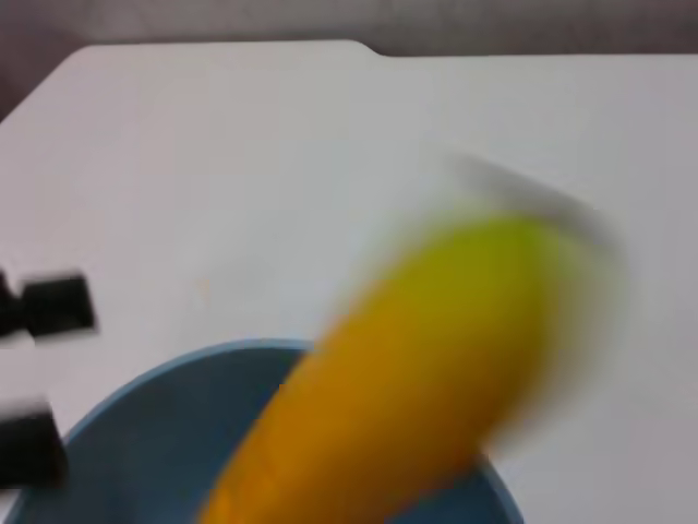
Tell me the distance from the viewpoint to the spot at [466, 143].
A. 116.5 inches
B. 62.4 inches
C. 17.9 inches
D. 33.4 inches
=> C
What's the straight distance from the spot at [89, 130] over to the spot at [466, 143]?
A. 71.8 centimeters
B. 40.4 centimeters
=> B
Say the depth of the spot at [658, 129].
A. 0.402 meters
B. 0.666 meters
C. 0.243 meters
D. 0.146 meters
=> A
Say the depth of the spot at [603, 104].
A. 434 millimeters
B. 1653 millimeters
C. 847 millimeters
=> A
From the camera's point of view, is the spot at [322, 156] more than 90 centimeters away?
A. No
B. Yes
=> A
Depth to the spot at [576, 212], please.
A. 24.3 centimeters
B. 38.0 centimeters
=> B
